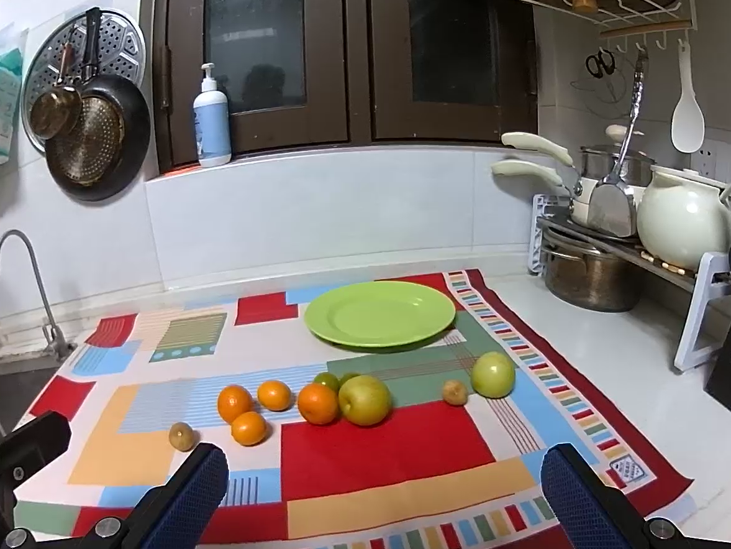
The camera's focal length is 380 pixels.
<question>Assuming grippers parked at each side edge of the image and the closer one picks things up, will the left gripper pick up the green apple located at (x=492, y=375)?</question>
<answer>no</answer>
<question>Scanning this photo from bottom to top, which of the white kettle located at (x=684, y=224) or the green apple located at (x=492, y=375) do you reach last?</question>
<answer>the white kettle</answer>
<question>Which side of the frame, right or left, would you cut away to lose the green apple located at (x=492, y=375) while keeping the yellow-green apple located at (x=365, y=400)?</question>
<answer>right</answer>
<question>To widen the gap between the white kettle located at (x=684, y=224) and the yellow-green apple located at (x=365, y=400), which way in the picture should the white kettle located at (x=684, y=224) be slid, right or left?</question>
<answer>right</answer>
